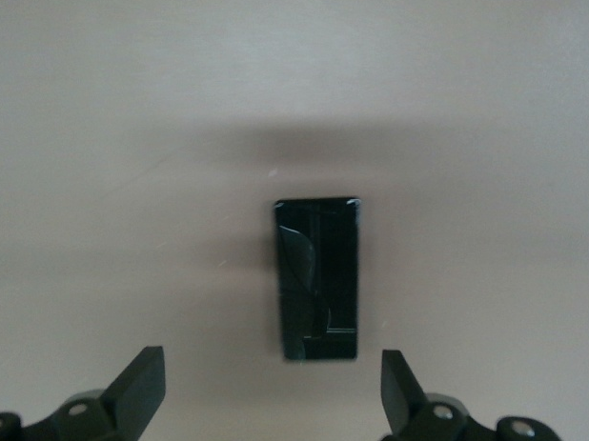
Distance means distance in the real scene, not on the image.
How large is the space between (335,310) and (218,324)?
0.110 metres

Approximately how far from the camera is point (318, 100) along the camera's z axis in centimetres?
28.5

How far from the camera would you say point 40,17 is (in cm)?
26.8

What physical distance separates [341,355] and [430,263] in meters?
0.118

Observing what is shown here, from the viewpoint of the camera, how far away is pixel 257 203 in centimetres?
31.0

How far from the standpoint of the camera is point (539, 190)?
0.305 m

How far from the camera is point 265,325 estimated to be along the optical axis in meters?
0.346

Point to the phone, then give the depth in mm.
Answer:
[317,289], 320 mm

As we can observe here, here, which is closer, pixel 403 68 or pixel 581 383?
pixel 403 68

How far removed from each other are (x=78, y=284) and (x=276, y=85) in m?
0.247

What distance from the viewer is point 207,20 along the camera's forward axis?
0.268 metres

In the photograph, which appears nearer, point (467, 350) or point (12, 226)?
point (12, 226)

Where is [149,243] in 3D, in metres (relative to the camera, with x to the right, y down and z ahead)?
(-0.126, 0.020, 0.321)

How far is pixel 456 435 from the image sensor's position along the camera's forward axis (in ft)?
0.310

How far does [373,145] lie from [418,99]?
49mm

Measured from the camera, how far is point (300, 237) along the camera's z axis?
30.6cm

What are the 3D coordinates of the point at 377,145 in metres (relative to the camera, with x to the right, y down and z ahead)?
(0.067, -0.060, 0.295)

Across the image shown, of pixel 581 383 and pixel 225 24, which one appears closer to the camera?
pixel 225 24
